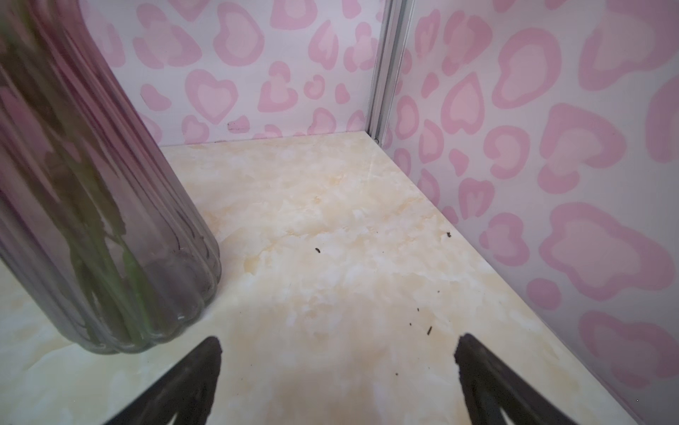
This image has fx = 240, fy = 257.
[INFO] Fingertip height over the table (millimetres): 91
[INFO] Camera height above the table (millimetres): 191
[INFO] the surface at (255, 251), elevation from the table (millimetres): 0
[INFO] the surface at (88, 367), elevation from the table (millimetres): 0
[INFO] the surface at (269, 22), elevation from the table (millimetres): 148
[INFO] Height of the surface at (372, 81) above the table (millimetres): 77
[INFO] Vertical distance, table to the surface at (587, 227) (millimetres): 56
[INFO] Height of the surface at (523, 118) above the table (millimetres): 112
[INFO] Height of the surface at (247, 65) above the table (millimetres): 96
